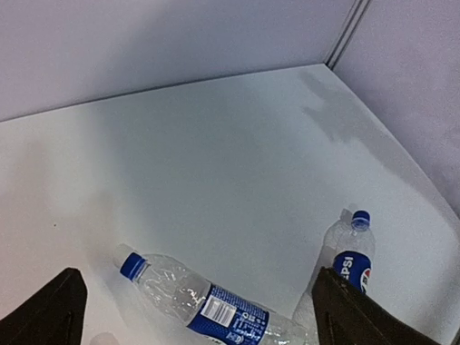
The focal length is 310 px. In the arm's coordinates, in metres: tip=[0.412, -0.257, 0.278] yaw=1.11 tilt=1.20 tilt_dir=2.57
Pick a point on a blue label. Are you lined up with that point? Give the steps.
Blue label: pixel (228, 318)
Where the gripper would land if lowered vertically: (131, 338)
Offset right in the picture ≈ 0.093 m
Offset up in the picture ≈ 0.024 m
Picture right, in the arm's axes = (cos(yaw), sin(yaw)) = (cos(1.11), sin(1.11)) = (0.445, 0.896)
Picture up, in the arm's axes = (-sin(yaw), cos(yaw)) = (-0.896, 0.445)
Move = offset right · picture right + offset up · picture up = 0.093 · (0.445, 0.896) + 0.024 · (-0.896, 0.445) = (0.020, 0.094) m
New position = tip + move = (0.412, -0.257) + (0.020, 0.094) = (0.432, -0.163) m
Distance to move = √(0.020² + 0.094²) = 0.096 m
Lined up (within 0.02 m)? 0.096 ≥ 0.02, so no
